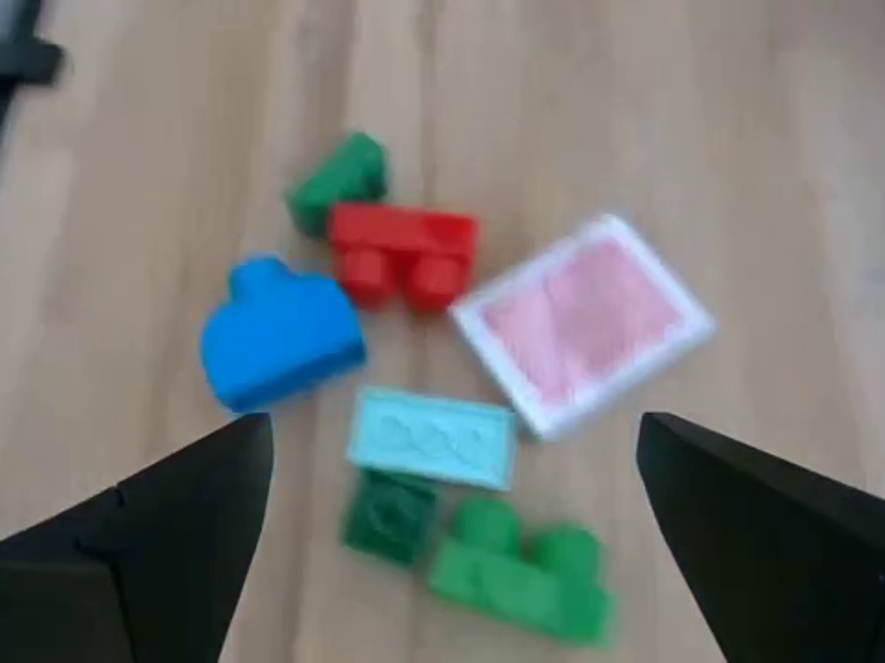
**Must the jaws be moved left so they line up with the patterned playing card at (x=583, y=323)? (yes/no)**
No

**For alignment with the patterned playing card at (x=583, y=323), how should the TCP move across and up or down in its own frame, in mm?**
68 millimetres right, 28 millimetres down

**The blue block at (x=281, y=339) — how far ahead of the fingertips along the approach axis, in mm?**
128 millimetres

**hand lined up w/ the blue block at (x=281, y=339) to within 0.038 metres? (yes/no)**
No

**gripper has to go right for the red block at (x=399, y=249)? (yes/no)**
No

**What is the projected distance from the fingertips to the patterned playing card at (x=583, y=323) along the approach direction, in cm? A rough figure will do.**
14 centimetres

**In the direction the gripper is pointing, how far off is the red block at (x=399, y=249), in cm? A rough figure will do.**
15 centimetres

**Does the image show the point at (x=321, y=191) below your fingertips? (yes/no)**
No

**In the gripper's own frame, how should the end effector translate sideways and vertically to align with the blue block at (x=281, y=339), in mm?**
57 millimetres left, 30 millimetres down

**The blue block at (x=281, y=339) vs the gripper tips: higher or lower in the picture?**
Higher

